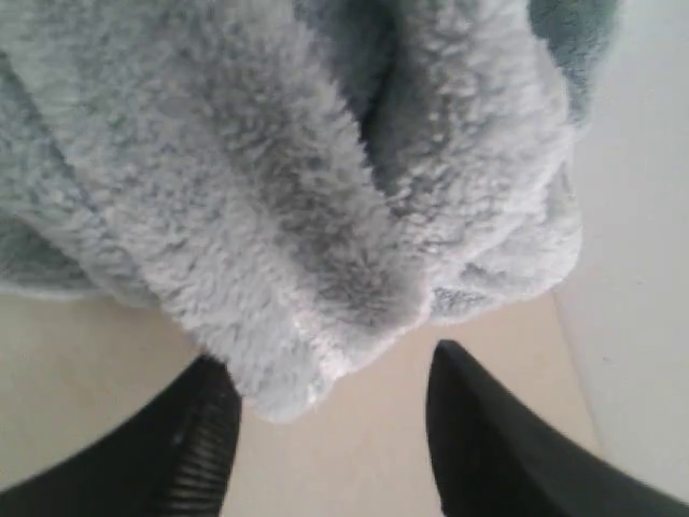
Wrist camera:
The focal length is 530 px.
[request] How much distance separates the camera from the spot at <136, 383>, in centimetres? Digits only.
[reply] 12.4
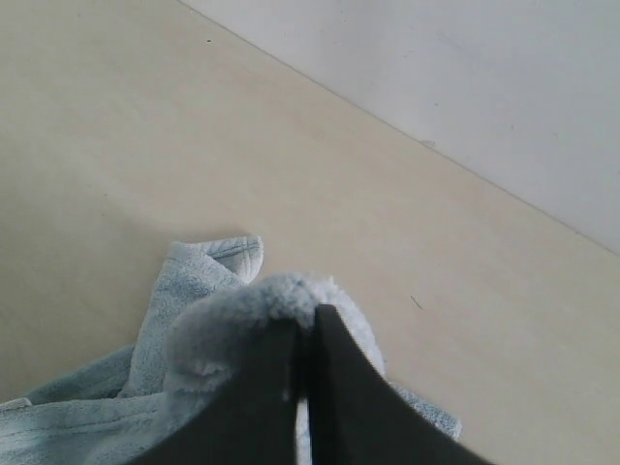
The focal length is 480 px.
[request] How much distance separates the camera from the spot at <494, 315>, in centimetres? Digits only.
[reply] 52.6
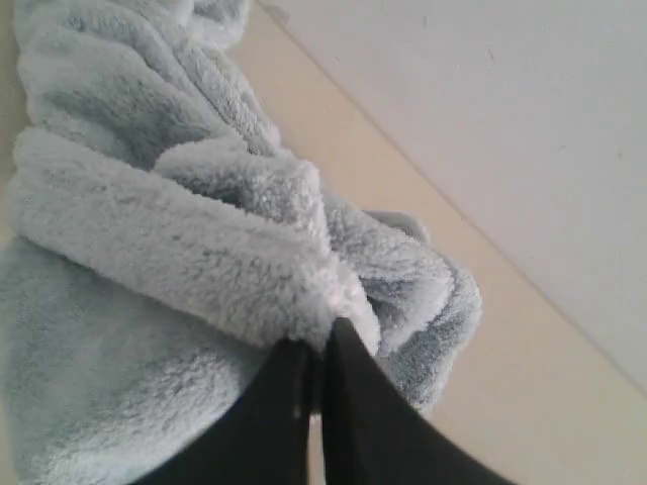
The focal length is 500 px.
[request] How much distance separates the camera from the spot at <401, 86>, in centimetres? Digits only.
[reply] 37.6
